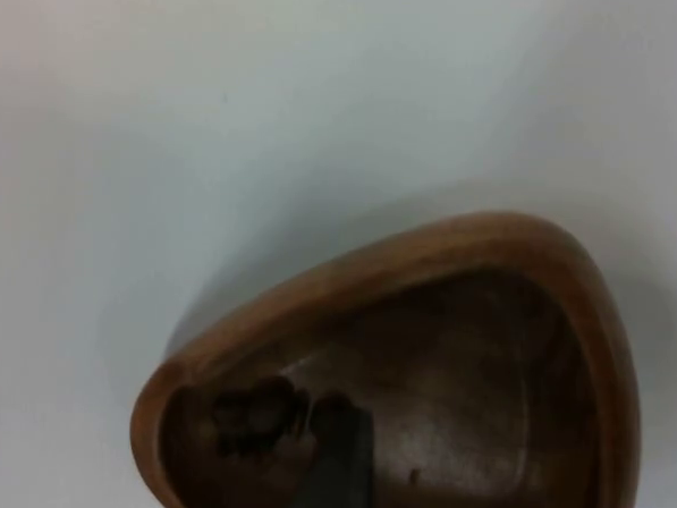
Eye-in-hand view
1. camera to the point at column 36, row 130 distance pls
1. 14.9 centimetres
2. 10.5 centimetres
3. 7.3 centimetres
1. 14.9 centimetres
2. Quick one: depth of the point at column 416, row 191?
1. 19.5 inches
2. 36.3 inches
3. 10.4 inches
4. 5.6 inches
4. 5.6 inches
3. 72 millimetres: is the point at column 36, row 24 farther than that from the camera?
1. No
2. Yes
2. Yes
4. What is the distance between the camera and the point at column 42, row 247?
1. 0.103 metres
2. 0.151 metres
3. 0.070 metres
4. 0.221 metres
2. 0.151 metres
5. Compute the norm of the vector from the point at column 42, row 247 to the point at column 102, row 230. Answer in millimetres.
14 millimetres
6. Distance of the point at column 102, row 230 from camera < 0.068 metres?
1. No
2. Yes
1. No
